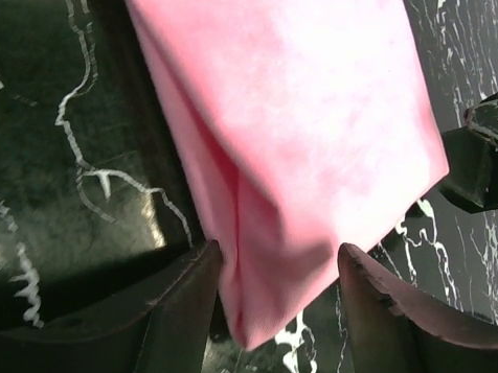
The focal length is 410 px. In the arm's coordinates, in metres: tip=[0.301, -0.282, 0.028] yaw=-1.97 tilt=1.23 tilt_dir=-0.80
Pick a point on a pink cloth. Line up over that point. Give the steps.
Pink cloth: at (280, 51)
Spot straight below the gripper: (275, 257)
Error right in the image ≈ -0.008 m
Error up in the image ≈ 0.075 m
Image right, in the arm's axes = (cos(yaw), sin(yaw)) = (cos(-1.97), sin(-1.97)) = (-0.389, -0.921)
Image up, in the arm's axes = (-sin(yaw), cos(yaw)) = (0.921, -0.389)
Move = error right * image right + error up * image up = -0.008 * (-0.389, -0.921) + 0.075 * (0.921, -0.389) = (0.072, -0.022) m
Target = tip + move = (0.301, -0.282) + (0.072, -0.022) = (0.373, -0.304) m
Length of the move = sqrt(0.072^2 + (-0.022)^2) = 0.075 m
Lined up before the move (within 0.02 m)? 0.075 >= 0.02, so no
